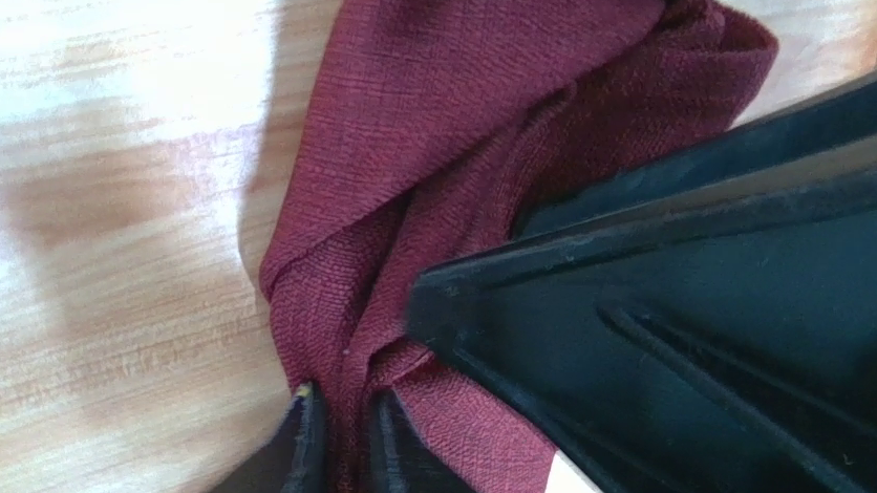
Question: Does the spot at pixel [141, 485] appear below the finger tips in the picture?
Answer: yes

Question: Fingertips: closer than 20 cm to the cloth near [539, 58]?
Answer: yes

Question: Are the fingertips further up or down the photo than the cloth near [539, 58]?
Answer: down

